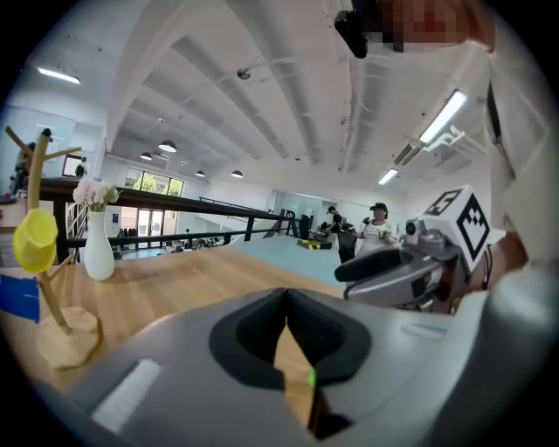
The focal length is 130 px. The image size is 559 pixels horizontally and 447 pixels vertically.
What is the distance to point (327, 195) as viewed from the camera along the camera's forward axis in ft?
18.07

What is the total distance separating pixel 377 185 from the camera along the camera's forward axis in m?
4.78

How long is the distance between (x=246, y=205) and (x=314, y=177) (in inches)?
133.69

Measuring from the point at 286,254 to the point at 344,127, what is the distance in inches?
131.38

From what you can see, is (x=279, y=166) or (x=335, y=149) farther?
(x=279, y=166)

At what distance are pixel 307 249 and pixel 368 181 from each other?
5.28 meters

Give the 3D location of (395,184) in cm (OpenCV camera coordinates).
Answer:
(472.2, -161.3, 448.2)

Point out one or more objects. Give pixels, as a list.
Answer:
- tree [56,308]

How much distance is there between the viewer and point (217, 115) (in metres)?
3.35

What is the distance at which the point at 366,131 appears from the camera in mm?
2615

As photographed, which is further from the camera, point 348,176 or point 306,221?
point 348,176

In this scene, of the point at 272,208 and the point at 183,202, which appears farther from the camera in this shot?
the point at 272,208

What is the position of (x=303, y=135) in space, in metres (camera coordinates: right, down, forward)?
(0.604, -2.649, 3.559)

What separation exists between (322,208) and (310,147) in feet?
9.10

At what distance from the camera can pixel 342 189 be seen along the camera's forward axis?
5284mm

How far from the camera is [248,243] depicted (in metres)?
1.09

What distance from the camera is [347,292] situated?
0.361 ft

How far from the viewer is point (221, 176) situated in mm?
6268
